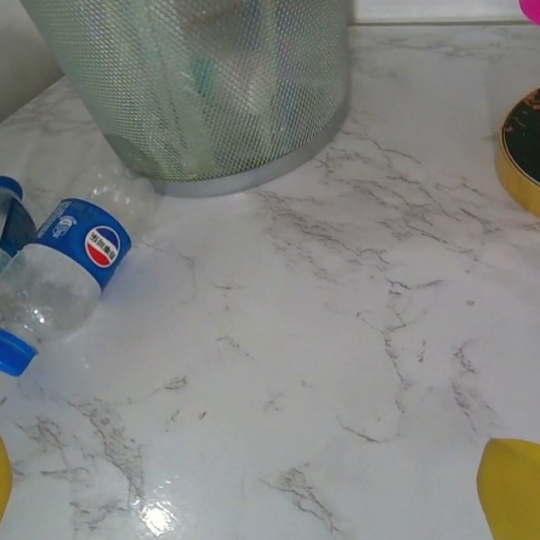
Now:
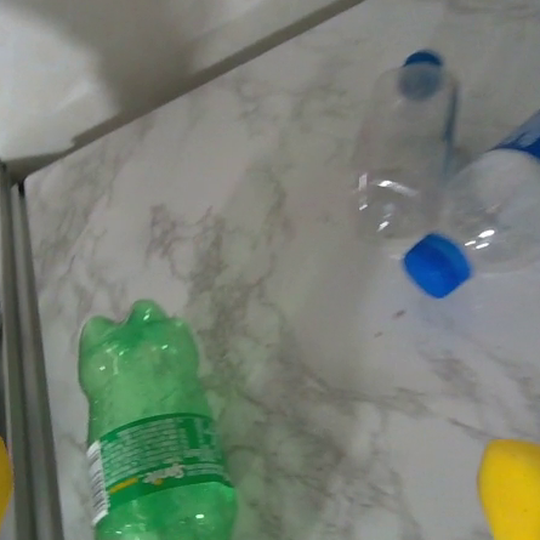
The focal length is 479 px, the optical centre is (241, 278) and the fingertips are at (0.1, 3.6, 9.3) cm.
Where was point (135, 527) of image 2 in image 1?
out of view
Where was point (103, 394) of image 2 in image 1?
out of view
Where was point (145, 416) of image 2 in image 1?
out of view
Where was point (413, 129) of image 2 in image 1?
out of view
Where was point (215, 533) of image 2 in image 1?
out of view
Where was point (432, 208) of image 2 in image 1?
out of view
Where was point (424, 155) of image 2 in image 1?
out of view
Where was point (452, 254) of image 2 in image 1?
[10, 339]
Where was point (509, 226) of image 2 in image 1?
[50, 301]
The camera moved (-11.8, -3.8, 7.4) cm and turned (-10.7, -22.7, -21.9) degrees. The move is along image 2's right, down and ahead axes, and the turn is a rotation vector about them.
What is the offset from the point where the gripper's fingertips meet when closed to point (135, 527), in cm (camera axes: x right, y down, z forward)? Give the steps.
Same point in image 1: out of view, so can't triangulate
Estimated depth ~ 18.3 cm
Right of the camera = (x - centre x) * depth / focal length = (135 - 241) * 18.3 / 479 = -4.0 cm
Down from the camera = (y - centre y) * depth / focal length = (527 - 278) * 18.3 / 479 = 9.5 cm
Offset = (right, down, depth) - fingertips = (-4.0, 9.5, 18.3) - (0.1, 3.6, 9.3) = (-4.1, 5.9, 9.0) cm
Between the fingers? no
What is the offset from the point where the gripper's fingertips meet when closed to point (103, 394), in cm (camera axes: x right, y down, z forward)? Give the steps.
Same point in image 1: out of view, so can't triangulate
Estimated depth ~ 21.6 cm
Right of the camera = (x - centre x) * depth / focal length = (103 - 241) * 21.6 / 479 = -6.2 cm
Down from the camera = (y - centre y) * depth / focal length = (394 - 278) * 21.6 / 479 = 5.2 cm
Offset = (right, down, depth) - fingertips = (-6.2, 5.2, 21.6) - (0.1, 3.6, 9.3) = (-6.3, 1.6, 12.3) cm
Between the fingers? no
